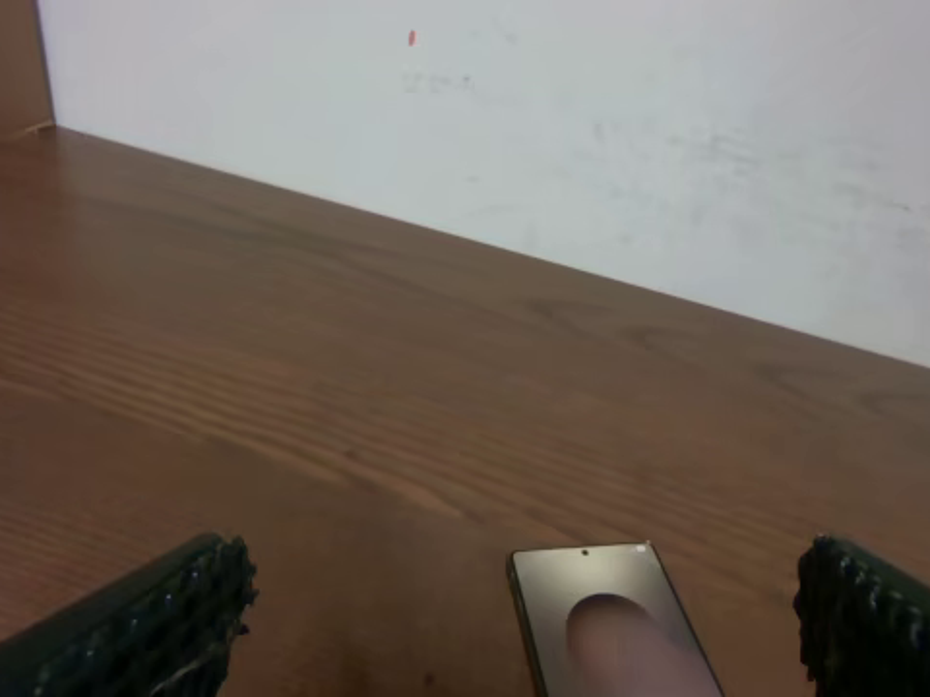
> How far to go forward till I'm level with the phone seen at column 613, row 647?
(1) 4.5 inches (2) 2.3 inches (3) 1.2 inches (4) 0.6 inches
(1) 4.5 inches
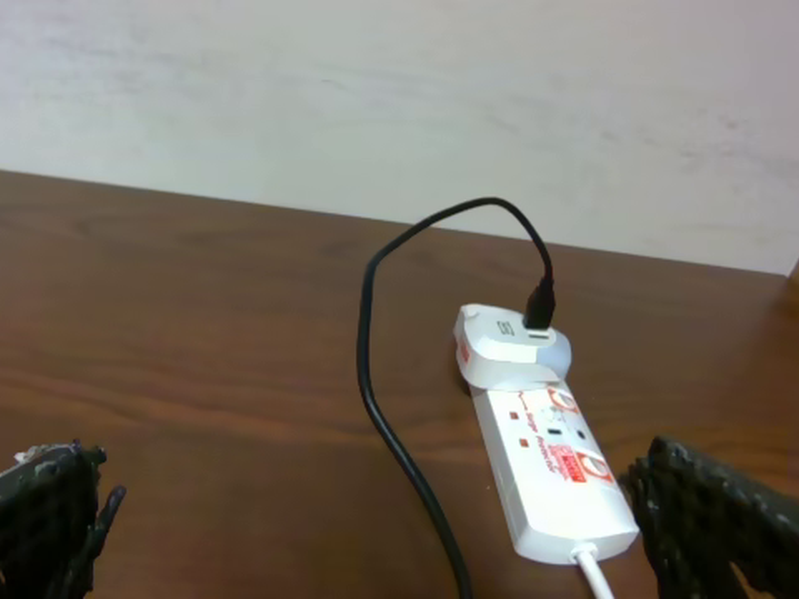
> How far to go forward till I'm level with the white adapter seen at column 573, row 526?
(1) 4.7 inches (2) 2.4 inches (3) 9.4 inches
(1) 4.7 inches
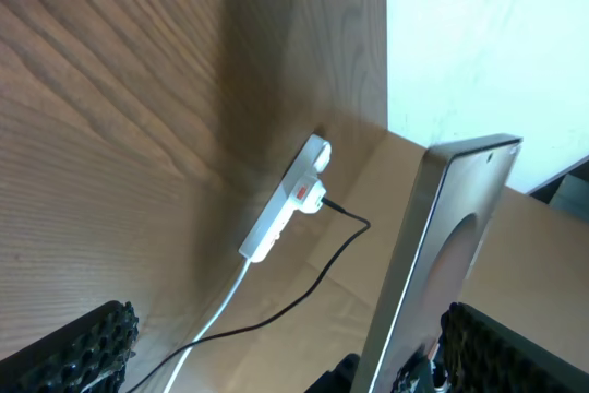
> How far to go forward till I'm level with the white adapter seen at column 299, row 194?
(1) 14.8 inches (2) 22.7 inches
(1) 14.8 inches
